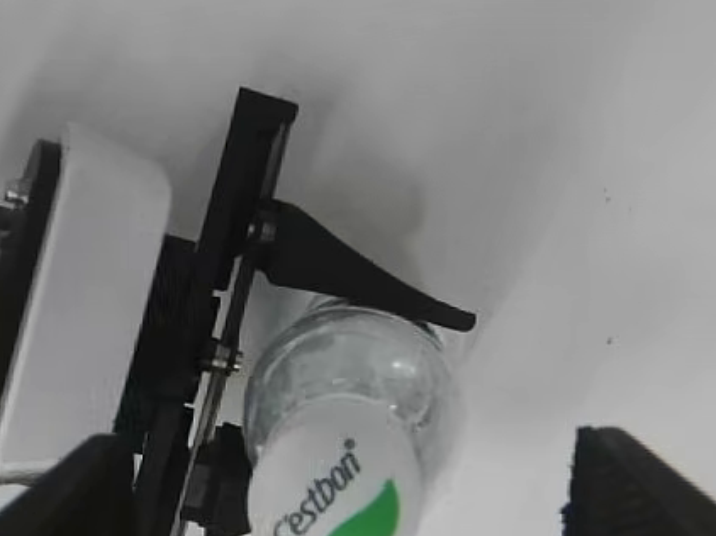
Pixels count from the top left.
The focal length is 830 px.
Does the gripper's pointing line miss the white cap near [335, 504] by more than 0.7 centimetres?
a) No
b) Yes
b) Yes
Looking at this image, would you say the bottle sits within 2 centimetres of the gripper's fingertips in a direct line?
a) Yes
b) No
b) No
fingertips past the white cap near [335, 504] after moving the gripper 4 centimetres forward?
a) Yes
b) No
a) Yes
